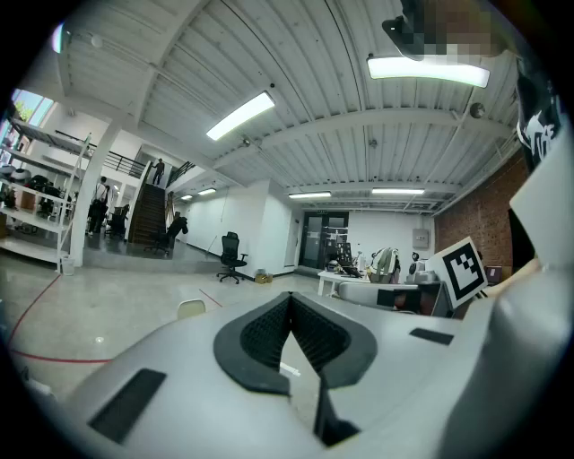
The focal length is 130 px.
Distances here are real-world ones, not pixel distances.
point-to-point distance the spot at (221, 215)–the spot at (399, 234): 6.20 m.
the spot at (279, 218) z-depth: 4.13 m.
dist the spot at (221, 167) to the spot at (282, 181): 1.73 m.
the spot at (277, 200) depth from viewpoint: 4.00 m.
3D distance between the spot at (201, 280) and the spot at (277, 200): 2.91 m.
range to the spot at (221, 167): 3.20 m.
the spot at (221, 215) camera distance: 4.48 m.
